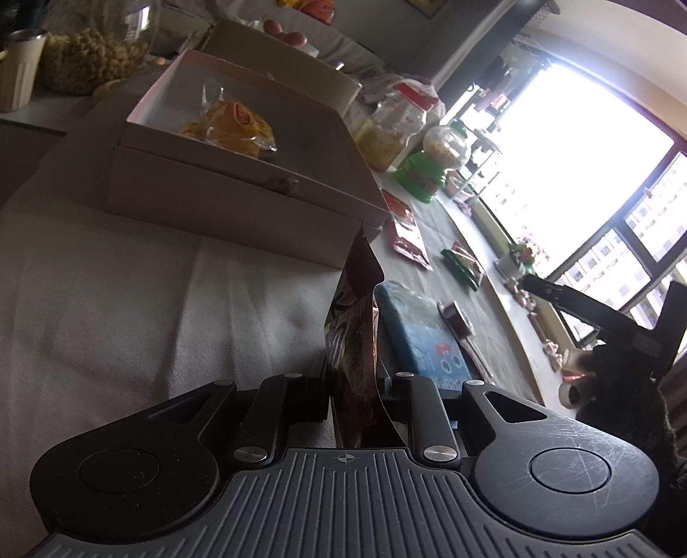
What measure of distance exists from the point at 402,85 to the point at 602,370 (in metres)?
0.466

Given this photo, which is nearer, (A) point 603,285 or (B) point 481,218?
(A) point 603,285

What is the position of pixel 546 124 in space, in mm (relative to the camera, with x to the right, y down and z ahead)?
(2015, -1603, 2471)

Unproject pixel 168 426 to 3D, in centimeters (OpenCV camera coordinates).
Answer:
(-4.3, 3.4, 6.4)

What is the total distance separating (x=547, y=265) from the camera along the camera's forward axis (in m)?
2.579

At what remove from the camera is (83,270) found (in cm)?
13.1

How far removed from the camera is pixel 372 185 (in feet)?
0.858

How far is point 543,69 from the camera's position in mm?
2144

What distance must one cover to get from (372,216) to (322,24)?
202.6 centimetres

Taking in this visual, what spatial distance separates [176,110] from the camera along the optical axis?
272 mm

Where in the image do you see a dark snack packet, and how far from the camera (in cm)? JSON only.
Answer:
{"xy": [354, 339], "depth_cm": 11.2}

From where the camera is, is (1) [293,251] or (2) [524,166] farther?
(2) [524,166]

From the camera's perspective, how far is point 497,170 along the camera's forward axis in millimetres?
3041

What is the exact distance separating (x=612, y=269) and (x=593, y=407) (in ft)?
9.196

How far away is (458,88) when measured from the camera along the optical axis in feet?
6.034

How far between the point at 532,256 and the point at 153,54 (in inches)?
118.23

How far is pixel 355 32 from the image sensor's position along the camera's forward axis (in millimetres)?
1692

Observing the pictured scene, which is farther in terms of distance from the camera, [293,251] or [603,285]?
[603,285]
